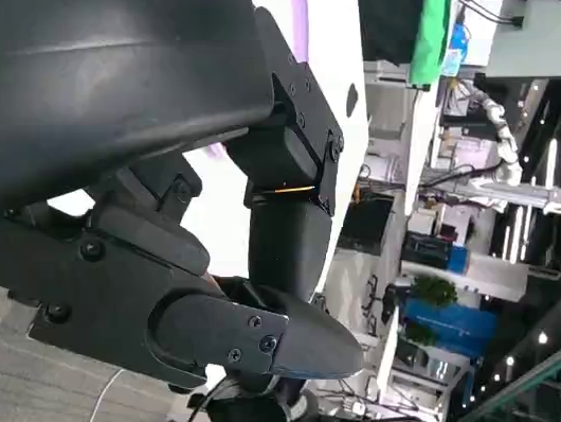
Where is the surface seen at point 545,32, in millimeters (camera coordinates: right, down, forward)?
(823, -556, 1302)

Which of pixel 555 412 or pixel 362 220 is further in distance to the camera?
pixel 555 412

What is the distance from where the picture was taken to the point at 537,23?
132.9 cm

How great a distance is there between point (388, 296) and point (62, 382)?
375.6 cm

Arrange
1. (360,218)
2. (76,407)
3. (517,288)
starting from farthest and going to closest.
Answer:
(517,288) → (360,218) → (76,407)

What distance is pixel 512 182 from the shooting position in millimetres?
2331

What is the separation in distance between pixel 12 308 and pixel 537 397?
5.054 metres

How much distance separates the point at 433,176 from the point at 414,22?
1865mm

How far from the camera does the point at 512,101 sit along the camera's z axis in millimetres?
2502

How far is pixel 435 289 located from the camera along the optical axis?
529.4cm

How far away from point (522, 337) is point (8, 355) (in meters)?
5.324

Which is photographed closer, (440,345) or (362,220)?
(362,220)

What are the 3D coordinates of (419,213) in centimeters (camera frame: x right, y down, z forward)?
(183.6, 3.7, 550.8)

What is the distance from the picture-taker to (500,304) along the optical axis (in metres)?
5.029

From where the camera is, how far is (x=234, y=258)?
0.404 m

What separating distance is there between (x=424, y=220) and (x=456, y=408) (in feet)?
7.723

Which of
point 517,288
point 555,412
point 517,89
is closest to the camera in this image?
point 517,89

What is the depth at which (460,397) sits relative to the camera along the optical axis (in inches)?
192.95

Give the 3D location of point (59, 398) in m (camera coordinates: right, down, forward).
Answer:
(-0.680, 0.578, 1.249)

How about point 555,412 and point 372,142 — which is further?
point 555,412

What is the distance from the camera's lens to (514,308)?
496.6cm

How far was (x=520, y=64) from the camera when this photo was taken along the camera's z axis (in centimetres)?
128.5

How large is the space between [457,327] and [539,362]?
965 millimetres
